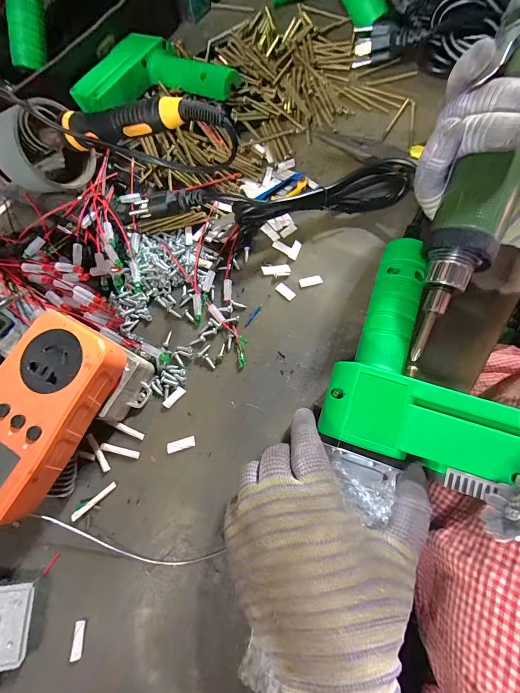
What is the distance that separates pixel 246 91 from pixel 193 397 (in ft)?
1.03

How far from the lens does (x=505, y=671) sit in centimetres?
13.1

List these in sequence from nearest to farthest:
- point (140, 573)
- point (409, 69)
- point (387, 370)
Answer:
point (387, 370), point (140, 573), point (409, 69)

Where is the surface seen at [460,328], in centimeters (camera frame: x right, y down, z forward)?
(16.7, -1.5, 26.1)

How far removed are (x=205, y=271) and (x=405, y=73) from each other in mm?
305

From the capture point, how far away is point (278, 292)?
0.914 ft

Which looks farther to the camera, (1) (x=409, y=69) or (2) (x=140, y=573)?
(1) (x=409, y=69)

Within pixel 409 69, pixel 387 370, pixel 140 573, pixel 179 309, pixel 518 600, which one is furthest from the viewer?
pixel 409 69

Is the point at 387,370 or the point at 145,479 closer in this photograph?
the point at 387,370

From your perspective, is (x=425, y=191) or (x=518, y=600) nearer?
(x=518, y=600)

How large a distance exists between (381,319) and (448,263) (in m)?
0.05

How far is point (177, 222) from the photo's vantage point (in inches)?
11.72

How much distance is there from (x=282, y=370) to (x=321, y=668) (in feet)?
0.57

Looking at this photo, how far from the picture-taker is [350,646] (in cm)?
14.7

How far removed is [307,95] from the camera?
33.4 cm

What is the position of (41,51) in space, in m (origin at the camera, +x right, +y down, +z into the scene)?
(-0.233, -0.316, 0.336)

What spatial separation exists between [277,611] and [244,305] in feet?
0.69

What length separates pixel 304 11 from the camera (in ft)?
1.22

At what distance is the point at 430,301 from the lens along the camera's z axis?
202 millimetres

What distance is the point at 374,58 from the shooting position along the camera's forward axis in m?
0.33

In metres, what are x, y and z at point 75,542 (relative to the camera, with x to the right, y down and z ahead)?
(-0.136, 0.145, 0.233)

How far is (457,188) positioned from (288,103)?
21.2cm

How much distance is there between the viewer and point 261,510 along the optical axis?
179 millimetres
